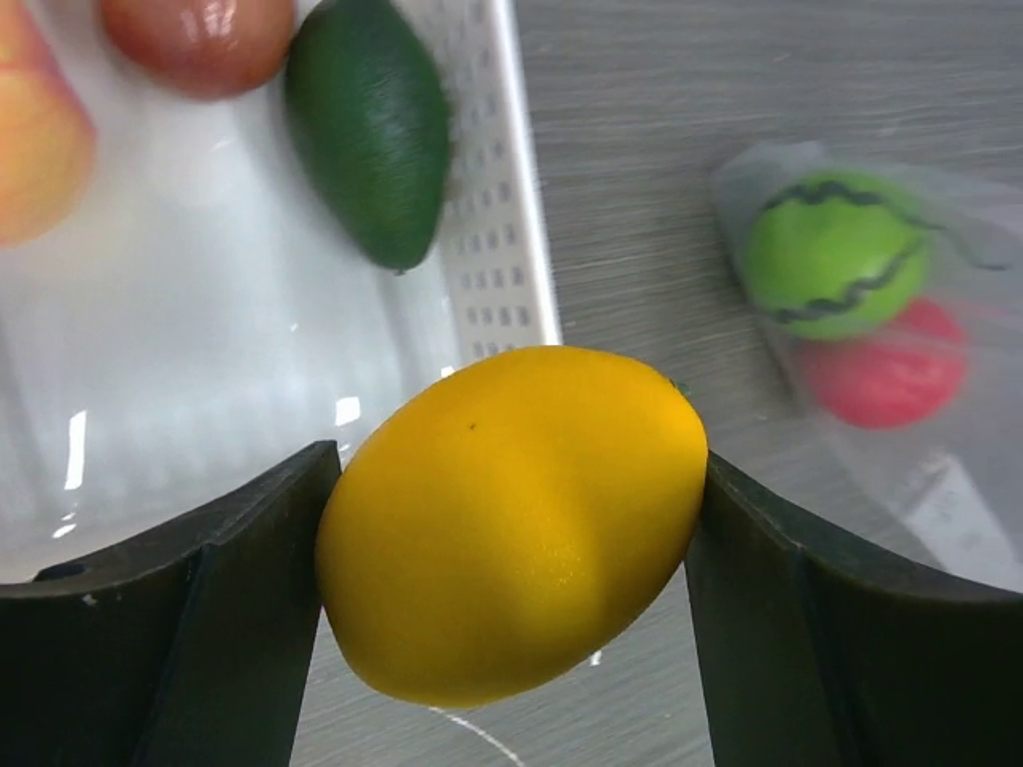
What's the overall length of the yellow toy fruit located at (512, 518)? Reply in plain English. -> Maybe 8.0 centimeters.
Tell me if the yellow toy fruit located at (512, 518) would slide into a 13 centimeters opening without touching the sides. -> Yes
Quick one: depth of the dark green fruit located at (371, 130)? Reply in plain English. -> Around 21.3 centimeters.
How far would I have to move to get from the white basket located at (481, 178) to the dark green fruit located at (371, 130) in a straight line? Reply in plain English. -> Looks like 4.3 centimeters.
